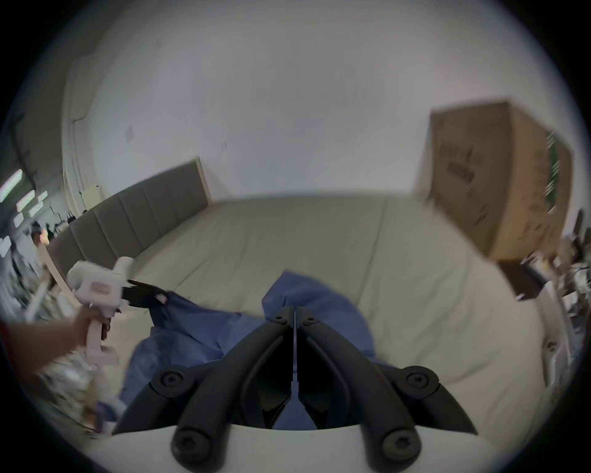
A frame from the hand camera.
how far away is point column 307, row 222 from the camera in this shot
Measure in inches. The depth is 26.6 in.
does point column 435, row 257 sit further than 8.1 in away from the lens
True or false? true
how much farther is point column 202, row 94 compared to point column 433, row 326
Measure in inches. It's 23.8 in deeper.
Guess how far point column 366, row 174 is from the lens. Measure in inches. Its depth is about 34.5 in.
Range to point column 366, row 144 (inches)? Approximately 31.1 in.
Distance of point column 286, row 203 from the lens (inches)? Depth: 35.9 in.
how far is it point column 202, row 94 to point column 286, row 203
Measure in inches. They're about 40.3 in apart.
